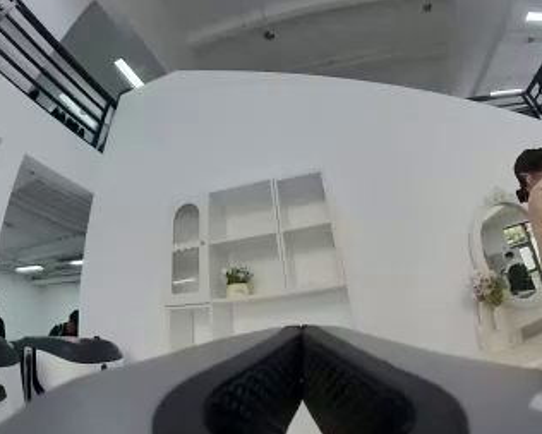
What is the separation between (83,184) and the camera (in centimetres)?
219.7

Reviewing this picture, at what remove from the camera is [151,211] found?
1.966 meters

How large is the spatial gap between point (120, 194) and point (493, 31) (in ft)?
22.671

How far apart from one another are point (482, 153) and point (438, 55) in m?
4.723

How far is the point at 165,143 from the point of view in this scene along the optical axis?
220.6 cm

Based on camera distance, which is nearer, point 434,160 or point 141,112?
point 434,160

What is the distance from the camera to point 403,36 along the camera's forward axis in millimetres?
4123

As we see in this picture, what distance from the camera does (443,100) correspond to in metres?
1.604

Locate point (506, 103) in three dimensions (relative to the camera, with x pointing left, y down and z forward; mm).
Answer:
(-4437, -2149, 3487)

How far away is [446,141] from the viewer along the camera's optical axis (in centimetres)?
148.9

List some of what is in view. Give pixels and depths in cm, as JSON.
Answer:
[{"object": "potted plant", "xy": [237, 277], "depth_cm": 137.1}]

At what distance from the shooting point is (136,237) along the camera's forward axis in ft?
6.342

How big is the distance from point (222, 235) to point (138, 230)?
80.2cm

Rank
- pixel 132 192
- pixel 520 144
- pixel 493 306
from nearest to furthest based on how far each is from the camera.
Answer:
pixel 493 306
pixel 520 144
pixel 132 192

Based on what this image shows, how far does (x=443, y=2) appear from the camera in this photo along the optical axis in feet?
10.885

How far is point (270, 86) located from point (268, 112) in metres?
0.313

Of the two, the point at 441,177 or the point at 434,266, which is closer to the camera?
the point at 434,266

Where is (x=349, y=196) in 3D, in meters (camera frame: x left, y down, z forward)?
(-0.482, -0.127, 1.553)
